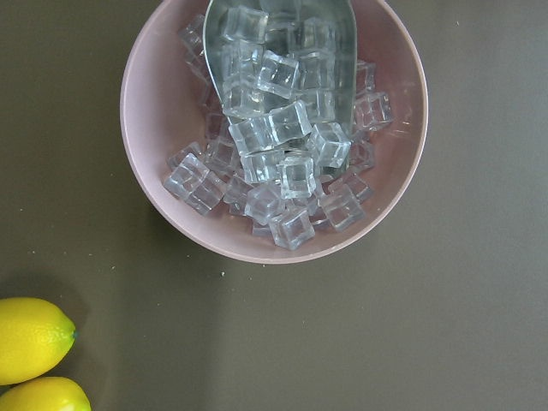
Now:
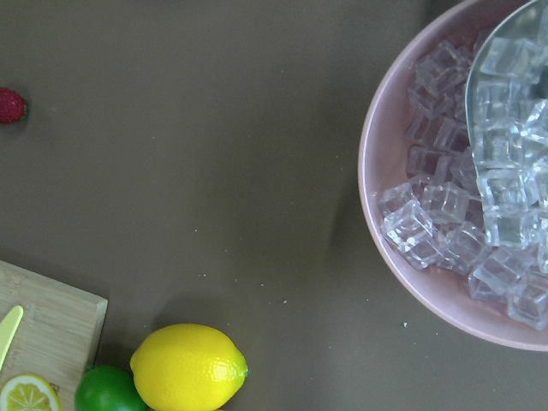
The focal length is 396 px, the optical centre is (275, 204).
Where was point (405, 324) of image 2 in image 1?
[223, 273]
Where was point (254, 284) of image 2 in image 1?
[83, 254]
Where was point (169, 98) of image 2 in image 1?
out of view
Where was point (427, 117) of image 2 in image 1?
[207, 85]
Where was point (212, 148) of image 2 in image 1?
[30, 128]
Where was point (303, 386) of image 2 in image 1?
[138, 345]
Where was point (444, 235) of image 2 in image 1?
[225, 182]
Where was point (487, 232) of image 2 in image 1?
[245, 173]
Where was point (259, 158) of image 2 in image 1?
[76, 135]
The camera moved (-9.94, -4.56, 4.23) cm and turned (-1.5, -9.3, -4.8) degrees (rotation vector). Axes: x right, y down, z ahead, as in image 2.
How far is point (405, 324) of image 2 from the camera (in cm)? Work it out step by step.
In image 1: (223, 273)
Lens distortion: small
With the camera's turn undone = (223, 273) rotated by (1.5, 9.3, 4.8) degrees = (283, 260)
Shift in x = 283 - 405 = -122 px
Pixels from centre = 283 - 275 = 8 px
Depth = (focal length · move right - pixels from centre · move ahead) / shift = (396 · (-9.94) - 8 · 4.23) / (-122) = (-3936.24 - 33.84) / (-122) = -3970.08 / (-122) = 32.5 cm
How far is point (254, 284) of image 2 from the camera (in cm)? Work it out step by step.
In image 1: (83, 254)
Lens distortion: small
With the camera's turn undone = (83, 254) rotated by (1.5, 9.3, 4.8) degrees = (155, 228)
Shift in x = 155 - 254 = -99 px
Pixels from centre = 155 - 275 = -120 px
Depth = (focal length · move right - pixels from centre · move ahead) / shift = (396 · (-9.94) - (-120) · 4.23) / (-99) = (-3936.24 - (-507.6)) / (-99) = -3428.64 / (-99) = 34.6 cm
